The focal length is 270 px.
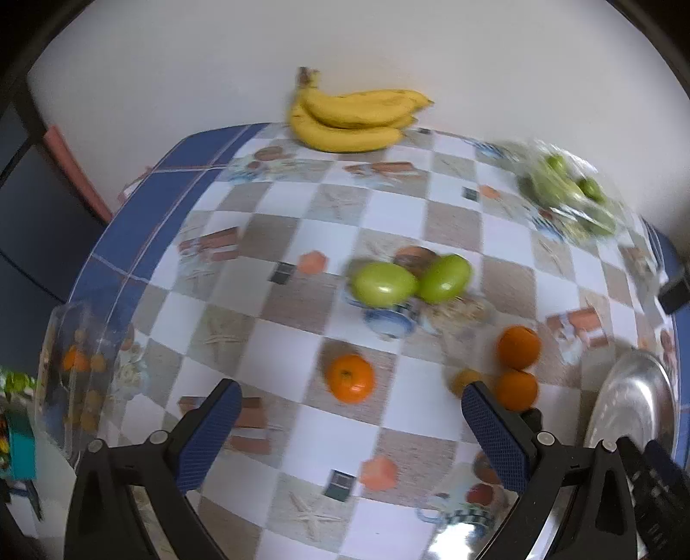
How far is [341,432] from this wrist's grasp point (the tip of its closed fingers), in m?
0.088

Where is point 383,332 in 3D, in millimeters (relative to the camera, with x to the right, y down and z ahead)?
(29, 25, 222)

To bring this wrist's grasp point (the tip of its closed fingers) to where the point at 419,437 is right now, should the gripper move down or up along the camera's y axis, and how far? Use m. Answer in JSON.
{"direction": "down", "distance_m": 0.070}

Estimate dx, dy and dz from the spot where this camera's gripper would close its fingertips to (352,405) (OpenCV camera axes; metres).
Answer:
(0.002, 0.046, 0.067)

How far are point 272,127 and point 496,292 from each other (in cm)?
45.5

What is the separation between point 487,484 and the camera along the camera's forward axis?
0.156 m

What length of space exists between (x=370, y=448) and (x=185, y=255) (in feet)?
0.966

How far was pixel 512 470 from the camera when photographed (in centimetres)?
6.0

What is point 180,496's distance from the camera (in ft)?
0.133

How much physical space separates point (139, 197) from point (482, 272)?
0.578 meters

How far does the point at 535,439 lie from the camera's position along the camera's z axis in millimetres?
62

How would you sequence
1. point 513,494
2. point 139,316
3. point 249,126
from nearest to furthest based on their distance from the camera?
point 513,494
point 139,316
point 249,126

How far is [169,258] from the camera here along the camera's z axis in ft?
0.919

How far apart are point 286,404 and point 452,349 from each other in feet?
0.476

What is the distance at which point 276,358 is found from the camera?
0.218m

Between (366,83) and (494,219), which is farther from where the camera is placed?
(366,83)

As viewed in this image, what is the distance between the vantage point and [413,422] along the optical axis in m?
0.188

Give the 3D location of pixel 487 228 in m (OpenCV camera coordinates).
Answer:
(0.153, -0.083, 0.258)

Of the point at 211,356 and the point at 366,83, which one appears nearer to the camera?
the point at 211,356

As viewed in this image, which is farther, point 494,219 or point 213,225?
point 213,225

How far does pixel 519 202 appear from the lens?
0.906 ft

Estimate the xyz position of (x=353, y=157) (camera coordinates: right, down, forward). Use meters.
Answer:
(0.005, -0.203, 0.329)

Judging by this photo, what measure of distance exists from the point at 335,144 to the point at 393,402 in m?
0.328

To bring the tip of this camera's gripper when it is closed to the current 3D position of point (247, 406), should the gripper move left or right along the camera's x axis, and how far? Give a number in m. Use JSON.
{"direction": "left", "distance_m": 0.086}

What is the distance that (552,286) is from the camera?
223 millimetres

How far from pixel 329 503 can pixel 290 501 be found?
0.103 ft

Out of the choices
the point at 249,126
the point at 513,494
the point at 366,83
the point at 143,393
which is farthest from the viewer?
the point at 249,126
